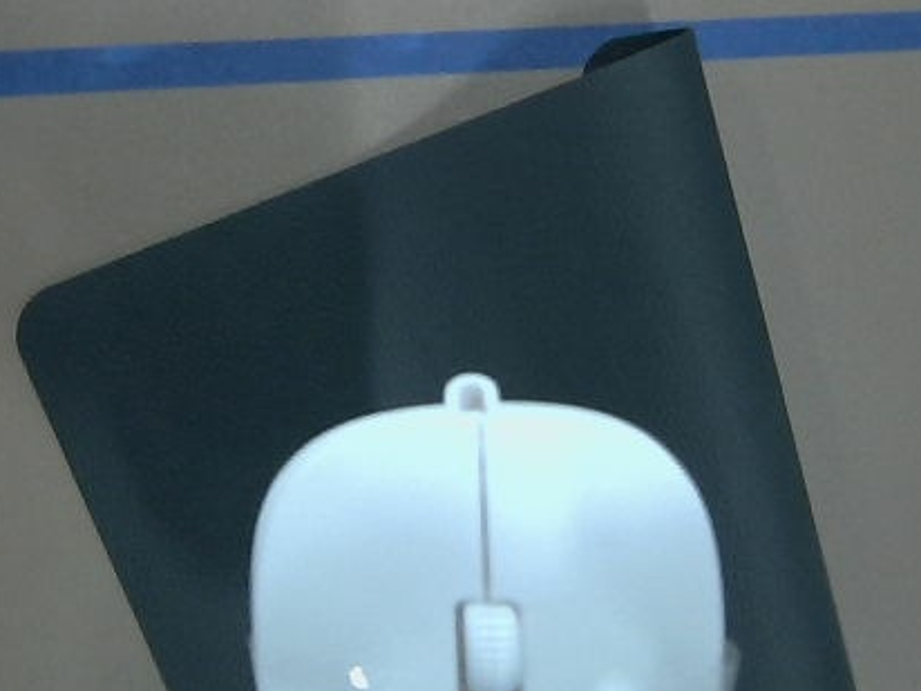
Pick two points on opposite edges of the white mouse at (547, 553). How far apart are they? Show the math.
Real size ~ 7.2 cm
Edges: (253, 553), (716, 553)
Size in the image = 716 - 253 = 463 px
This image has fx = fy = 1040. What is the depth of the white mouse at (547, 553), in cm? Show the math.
Depth = focal length * real size / size in the image = 1040 * 7.2 / 463 = 16.2 cm
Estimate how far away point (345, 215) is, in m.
0.236
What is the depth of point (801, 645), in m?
0.247
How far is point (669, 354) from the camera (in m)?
0.241
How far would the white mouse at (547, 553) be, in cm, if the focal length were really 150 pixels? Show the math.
Depth = focal length * real size / size in the image = 150 * 7.2 / 463 = 2.3 cm
